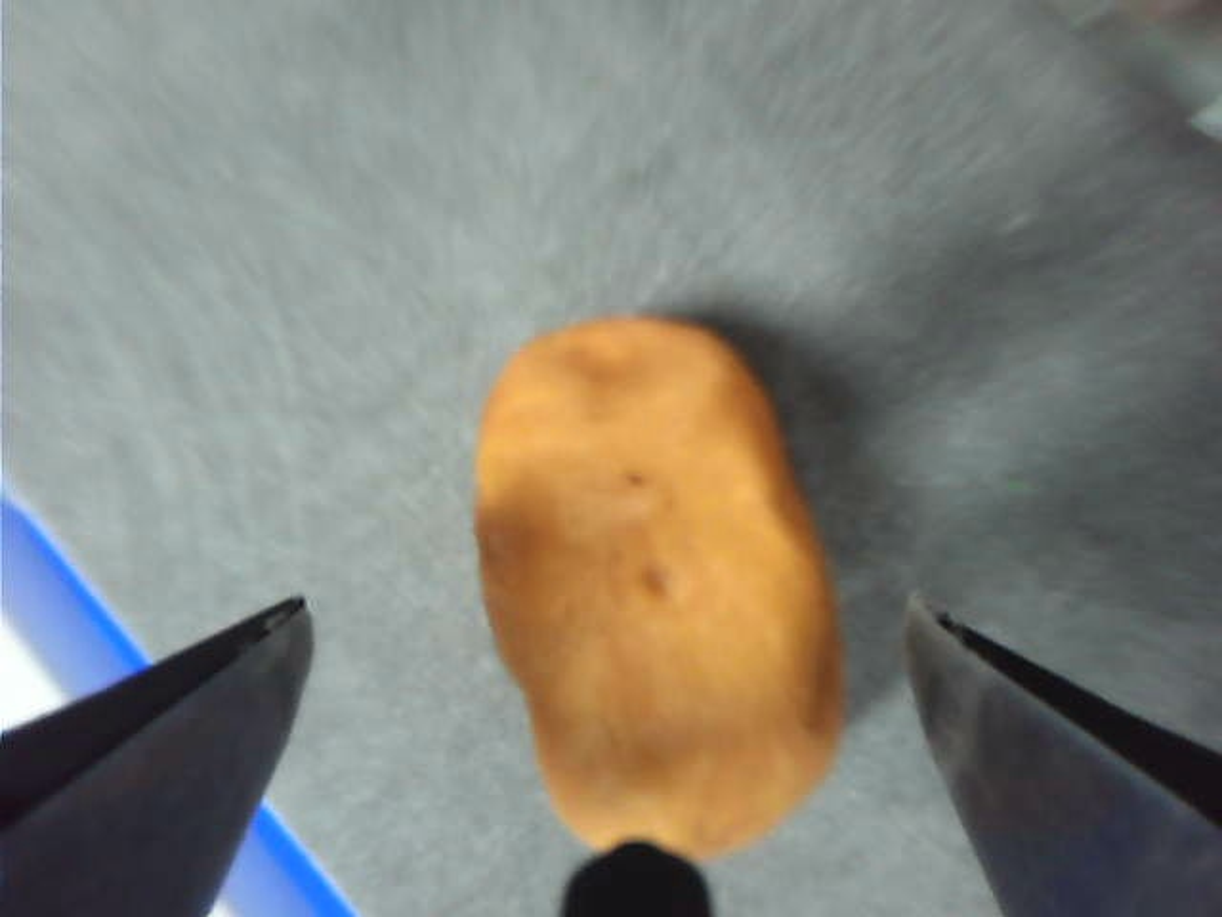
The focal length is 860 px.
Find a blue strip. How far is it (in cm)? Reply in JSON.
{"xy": [52, 610], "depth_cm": 20.5}
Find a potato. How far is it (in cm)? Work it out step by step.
Pixel: (659, 602)
Edge pixels: (569, 329), (741, 844)
Apparent span = sqrt((741 - 569)^2 + (844 - 329)^2) = 543 px
Actual span ≈ 9.2 cm
Distance from the camera = focal length * actual span / apparent span = 860 * 9.2 / 543 = 14.6 cm
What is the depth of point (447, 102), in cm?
17.9
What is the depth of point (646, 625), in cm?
13.4
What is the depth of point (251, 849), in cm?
20.3
